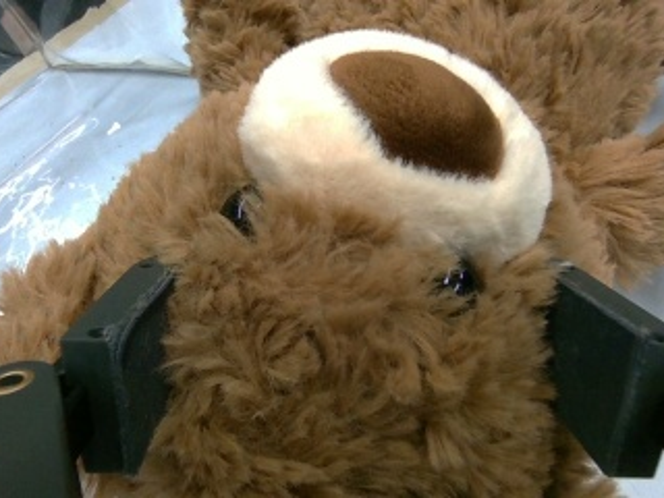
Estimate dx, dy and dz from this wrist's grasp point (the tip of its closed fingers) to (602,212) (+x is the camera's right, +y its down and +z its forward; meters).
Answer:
(0.066, -0.016, 0.008)

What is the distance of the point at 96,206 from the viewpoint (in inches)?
9.75

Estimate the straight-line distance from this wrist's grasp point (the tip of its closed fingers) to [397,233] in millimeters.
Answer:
37

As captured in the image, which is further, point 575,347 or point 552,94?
point 552,94

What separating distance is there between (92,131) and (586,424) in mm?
322

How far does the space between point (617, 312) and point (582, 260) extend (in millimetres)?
31

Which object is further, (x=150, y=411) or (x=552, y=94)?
(x=552, y=94)

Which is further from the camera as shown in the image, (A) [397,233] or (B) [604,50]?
(B) [604,50]

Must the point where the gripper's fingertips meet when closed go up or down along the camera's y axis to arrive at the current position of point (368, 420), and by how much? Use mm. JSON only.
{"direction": "down", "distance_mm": 22}

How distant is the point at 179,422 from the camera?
0.242 ft

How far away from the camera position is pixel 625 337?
6.7cm

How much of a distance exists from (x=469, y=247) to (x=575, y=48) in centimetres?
10.3

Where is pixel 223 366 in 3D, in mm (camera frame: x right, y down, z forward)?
(-18, 20, 74)

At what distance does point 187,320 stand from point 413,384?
0.128 feet

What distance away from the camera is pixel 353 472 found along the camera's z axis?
0.243 ft

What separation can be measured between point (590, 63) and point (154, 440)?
16.2cm

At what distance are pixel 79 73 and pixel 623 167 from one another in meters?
0.39

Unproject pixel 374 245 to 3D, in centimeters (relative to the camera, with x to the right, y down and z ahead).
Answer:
(0.7, -0.1, 7.8)

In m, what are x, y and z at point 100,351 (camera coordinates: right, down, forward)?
(-0.032, 0.014, 0.060)

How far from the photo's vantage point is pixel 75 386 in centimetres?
6.0

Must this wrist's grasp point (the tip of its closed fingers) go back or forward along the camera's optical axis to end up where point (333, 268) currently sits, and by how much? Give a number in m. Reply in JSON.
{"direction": "back", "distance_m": 0.037}

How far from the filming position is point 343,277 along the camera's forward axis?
0.07 m

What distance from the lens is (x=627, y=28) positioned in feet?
0.49

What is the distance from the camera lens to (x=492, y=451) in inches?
3.05

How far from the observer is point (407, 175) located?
0.250ft
